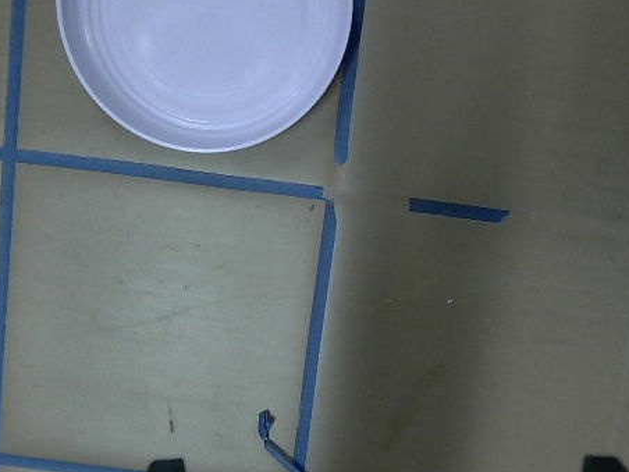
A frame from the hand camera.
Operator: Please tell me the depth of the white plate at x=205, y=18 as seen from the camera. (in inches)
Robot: Maybe 17.9 inches.
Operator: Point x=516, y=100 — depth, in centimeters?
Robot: Point x=516, y=100 sits about 45.7 centimeters away.
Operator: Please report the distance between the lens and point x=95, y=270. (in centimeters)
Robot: It's 49.0 centimeters away.
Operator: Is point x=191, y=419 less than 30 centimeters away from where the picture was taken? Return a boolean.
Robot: False
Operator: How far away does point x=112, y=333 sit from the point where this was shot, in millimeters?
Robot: The camera is 498 millimeters from point x=112, y=333.
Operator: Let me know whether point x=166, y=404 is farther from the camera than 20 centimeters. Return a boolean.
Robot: True
